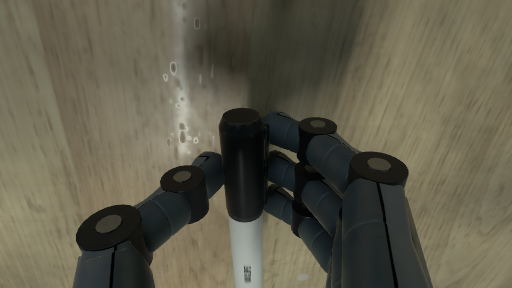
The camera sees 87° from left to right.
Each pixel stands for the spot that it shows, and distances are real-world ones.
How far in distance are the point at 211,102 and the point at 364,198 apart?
0.123m

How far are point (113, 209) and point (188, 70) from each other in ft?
0.311

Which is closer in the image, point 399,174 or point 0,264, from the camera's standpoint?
point 399,174

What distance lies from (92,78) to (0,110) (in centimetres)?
5.9

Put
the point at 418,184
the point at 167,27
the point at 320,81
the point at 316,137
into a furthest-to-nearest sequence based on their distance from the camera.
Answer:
the point at 418,184
the point at 320,81
the point at 167,27
the point at 316,137

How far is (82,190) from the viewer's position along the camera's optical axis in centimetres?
18.9

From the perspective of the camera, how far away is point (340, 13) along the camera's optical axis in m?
0.149

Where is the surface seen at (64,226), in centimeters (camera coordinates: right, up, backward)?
(-14.5, -6.2, -20.4)

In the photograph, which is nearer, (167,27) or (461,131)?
(167,27)

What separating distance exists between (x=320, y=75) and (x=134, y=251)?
0.137 meters

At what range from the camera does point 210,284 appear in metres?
0.256

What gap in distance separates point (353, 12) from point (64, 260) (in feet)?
0.918

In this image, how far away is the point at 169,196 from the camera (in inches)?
3.63

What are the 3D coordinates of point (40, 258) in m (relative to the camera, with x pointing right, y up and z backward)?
(-0.174, -0.093, -0.217)

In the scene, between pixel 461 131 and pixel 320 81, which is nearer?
pixel 320 81

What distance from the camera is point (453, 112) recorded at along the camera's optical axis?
0.188 meters

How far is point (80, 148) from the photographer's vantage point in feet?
0.569

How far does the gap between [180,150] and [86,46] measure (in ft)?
0.258

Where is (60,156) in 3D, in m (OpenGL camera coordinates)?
(-0.127, -0.008, -0.175)

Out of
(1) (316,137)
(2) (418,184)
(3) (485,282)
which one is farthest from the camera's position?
(3) (485,282)

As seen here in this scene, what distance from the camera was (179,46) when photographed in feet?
0.489

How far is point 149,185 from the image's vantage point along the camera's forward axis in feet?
0.633

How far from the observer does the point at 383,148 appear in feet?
0.647
